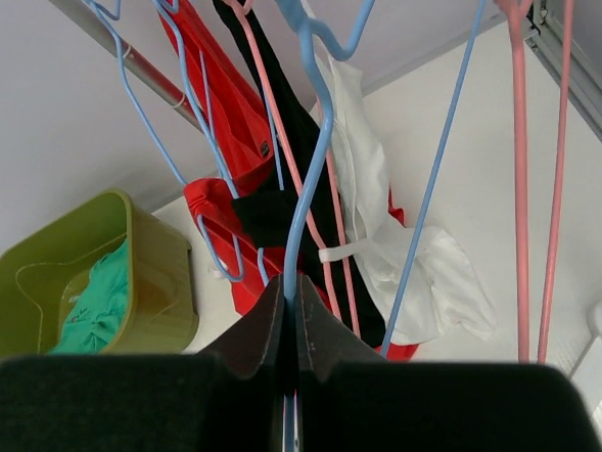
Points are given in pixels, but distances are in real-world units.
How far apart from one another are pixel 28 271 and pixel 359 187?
28.38 inches

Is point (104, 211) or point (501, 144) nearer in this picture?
point (501, 144)

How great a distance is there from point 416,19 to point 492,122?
197 mm

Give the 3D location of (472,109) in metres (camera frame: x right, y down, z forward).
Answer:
(0.252, -0.170, 0.593)

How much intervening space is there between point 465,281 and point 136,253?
0.456 metres

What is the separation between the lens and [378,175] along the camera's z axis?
1.343 ft

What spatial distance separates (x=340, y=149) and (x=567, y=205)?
30.2 centimetres

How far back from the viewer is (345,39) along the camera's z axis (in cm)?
61.7

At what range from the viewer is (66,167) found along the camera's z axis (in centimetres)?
72.1

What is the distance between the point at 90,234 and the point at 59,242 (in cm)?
6.3

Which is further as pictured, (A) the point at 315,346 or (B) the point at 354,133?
(B) the point at 354,133

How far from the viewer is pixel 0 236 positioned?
2.784 ft

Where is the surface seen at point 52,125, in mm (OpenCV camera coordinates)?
(-402, -163, 638)

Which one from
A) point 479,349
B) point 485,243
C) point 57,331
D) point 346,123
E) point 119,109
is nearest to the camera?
point 346,123

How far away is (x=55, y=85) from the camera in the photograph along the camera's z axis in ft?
1.905

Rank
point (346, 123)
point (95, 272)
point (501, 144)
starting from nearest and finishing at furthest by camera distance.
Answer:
point (346, 123)
point (501, 144)
point (95, 272)

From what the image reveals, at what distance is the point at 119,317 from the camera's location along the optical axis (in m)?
0.652

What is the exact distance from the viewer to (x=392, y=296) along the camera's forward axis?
0.491 metres

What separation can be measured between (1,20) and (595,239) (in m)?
0.762

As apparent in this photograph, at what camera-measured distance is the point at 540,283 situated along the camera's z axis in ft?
1.542

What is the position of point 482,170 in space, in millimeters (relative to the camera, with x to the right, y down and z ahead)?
(249, -76, 551)

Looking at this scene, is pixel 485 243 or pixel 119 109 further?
pixel 119 109

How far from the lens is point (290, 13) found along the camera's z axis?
0.338 ft
